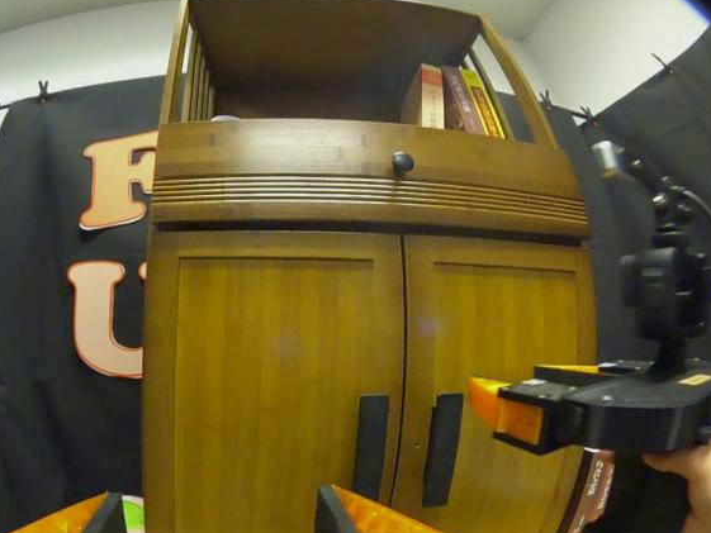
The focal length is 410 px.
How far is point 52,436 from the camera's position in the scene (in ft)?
2.446

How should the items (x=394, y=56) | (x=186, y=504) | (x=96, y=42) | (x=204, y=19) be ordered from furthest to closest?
(x=96, y=42) > (x=394, y=56) > (x=204, y=19) > (x=186, y=504)

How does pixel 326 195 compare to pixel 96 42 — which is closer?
pixel 326 195

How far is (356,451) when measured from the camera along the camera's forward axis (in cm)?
39.3

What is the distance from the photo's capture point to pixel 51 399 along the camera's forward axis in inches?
30.32

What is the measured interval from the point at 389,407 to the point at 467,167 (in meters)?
0.350

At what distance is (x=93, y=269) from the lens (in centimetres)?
84.6

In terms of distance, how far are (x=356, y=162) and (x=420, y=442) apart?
377 millimetres

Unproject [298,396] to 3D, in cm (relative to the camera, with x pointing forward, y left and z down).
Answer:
(41.7, 5.7, 16.0)

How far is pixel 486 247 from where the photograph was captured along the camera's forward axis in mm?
493

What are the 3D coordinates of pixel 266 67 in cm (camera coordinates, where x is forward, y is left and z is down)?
(87.3, 17.0, -55.6)

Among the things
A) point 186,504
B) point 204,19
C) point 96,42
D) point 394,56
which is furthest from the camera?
point 96,42

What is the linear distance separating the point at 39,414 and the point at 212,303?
32.02 inches

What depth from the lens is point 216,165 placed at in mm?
456

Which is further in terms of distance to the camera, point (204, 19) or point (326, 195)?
point (204, 19)

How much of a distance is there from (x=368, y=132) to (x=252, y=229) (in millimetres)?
211

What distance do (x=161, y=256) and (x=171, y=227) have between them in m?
0.043

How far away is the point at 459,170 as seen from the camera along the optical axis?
515mm

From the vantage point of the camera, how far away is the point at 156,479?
1.169ft

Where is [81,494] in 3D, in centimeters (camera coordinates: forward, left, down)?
(73.9, 68.7, 70.6)

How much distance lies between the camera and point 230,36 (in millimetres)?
745

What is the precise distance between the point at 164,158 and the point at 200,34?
20.37 inches

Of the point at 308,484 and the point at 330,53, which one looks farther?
the point at 330,53
